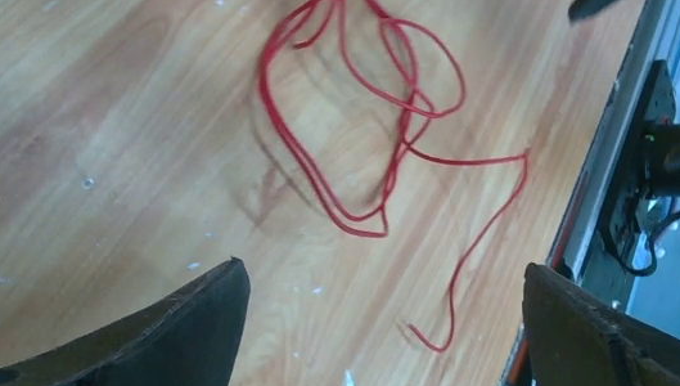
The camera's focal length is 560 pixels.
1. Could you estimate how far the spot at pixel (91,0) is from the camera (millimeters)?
Estimated at 153 mm.
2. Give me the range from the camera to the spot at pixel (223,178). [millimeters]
Roughly 183 mm.
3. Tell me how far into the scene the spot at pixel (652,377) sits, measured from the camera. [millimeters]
It's 74 mm away.
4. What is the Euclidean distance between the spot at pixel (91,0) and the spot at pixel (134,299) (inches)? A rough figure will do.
Approximately 3 in.
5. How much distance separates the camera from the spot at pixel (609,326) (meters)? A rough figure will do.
0.09 m, roughly.
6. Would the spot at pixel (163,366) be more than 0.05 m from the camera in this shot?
Yes
